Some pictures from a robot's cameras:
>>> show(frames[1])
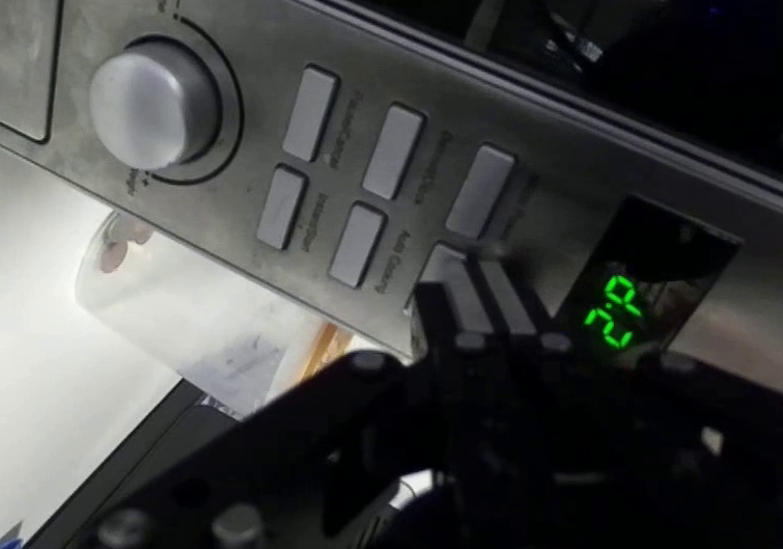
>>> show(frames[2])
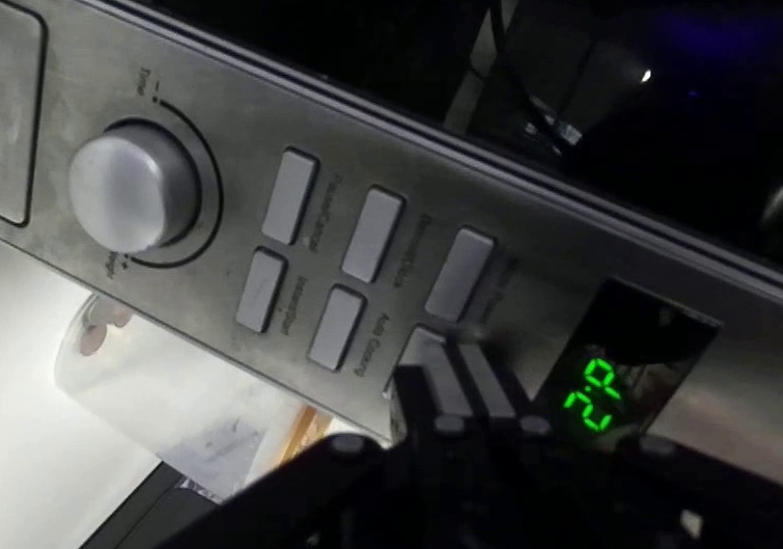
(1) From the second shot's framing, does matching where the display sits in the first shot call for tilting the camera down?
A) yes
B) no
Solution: A
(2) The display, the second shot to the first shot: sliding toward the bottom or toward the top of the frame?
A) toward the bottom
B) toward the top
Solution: B
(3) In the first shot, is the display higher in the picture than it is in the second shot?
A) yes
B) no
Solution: A
